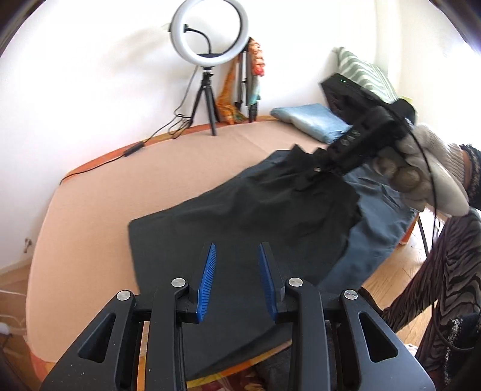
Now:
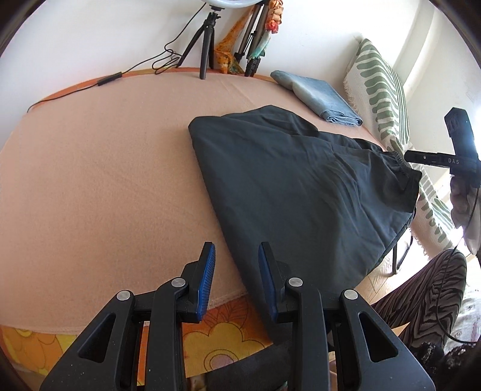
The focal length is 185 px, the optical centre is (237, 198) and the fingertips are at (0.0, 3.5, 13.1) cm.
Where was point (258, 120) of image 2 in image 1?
[270, 169]
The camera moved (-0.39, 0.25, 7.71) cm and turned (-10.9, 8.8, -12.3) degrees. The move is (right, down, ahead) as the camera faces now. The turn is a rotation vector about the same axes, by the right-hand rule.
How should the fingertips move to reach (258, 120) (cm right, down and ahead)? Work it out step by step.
In image 1: (270, 169)
Lens distortion: too large to triangulate
Estimated depth ~ 26.2 cm
Right of the camera ~ 3.1 cm
Down from the camera ~ -11.8 cm
From the fingertips = (right, down, depth) - fingertips = (3.1, -11.8, 26.2) - (0.0, 3.5, 13.1) = (3.1, -15.3, 13.1) cm
Between the fingers? no
